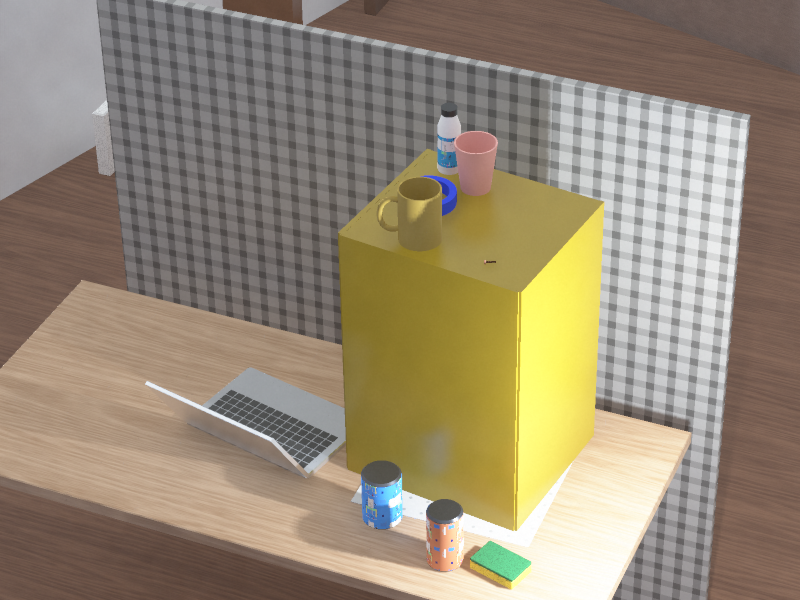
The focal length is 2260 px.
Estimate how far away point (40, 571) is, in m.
5.107
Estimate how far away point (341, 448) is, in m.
4.325
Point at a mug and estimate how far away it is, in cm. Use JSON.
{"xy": [416, 213], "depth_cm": 386.9}
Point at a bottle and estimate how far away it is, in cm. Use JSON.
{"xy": [448, 138], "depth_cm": 406.4}
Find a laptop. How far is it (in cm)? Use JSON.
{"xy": [270, 413], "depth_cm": 440.0}
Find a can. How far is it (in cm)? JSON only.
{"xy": [381, 494], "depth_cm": 408.5}
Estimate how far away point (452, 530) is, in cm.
398.9
